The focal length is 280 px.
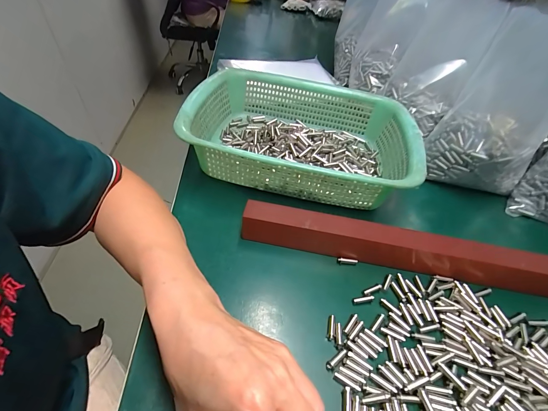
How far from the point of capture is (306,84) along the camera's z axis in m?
0.441

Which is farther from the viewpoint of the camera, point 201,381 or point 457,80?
point 457,80

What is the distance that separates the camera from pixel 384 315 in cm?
25.6

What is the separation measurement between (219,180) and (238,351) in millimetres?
231

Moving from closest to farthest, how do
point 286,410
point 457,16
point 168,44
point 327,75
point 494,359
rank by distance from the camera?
point 286,410 < point 494,359 < point 457,16 < point 327,75 < point 168,44

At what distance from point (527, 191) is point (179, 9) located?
2126mm

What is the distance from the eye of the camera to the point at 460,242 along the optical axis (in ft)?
0.934

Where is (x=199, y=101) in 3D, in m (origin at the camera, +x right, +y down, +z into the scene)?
(-0.096, -0.136, 0.361)

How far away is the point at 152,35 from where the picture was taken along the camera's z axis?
1.875 metres

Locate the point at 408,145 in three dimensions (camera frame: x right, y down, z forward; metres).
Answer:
(0.169, -0.075, 0.349)

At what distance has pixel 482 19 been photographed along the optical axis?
366mm

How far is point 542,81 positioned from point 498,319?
1.045ft

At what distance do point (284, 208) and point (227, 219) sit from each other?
0.237ft

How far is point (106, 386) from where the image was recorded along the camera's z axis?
1.103 ft

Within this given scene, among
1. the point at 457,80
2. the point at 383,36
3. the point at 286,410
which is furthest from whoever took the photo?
the point at 383,36

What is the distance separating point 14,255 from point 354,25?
709mm

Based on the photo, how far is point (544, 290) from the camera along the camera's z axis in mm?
290

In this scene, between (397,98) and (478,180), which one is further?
(397,98)

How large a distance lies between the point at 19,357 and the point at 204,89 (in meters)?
0.330

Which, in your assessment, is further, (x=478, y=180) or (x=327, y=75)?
(x=327, y=75)

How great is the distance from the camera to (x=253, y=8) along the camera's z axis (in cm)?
114.1

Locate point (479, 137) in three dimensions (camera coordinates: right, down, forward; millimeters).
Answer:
(266, -89, 360)

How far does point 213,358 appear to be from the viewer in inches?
6.42
